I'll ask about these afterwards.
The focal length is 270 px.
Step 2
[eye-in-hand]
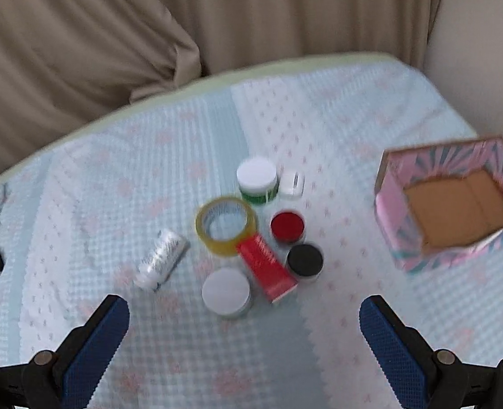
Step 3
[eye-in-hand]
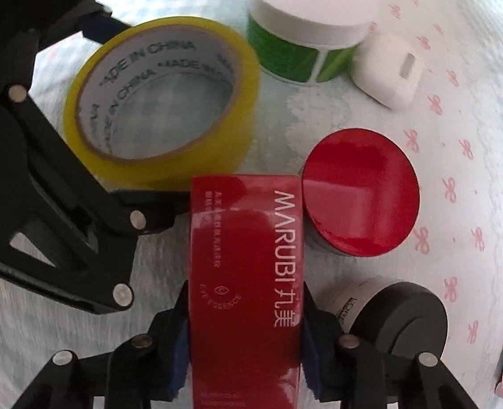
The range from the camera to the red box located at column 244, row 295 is 87 millimetres.
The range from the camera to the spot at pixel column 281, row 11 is 107 millimetres.
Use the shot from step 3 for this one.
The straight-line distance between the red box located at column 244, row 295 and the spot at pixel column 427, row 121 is 149 millimetres.
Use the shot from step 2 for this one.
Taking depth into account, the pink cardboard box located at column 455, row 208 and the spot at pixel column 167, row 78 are 841 millimetres apart.
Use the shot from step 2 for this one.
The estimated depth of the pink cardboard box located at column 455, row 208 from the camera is 398 millimetres.
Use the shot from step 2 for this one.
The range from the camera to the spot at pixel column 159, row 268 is 412 millimetres.
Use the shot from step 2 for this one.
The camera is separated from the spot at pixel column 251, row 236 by 411 millimetres.
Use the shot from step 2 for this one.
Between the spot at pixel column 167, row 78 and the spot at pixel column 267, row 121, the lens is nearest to the spot at pixel column 267, row 121.
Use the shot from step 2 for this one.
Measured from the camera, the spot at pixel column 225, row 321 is 372 millimetres away.
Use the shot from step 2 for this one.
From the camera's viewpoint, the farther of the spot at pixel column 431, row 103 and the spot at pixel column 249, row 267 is the spot at pixel column 431, row 103.
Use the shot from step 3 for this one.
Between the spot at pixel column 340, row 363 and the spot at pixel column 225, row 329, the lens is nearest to the spot at pixel column 340, row 363.
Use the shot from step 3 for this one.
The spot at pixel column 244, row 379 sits 80 millimetres from the camera.
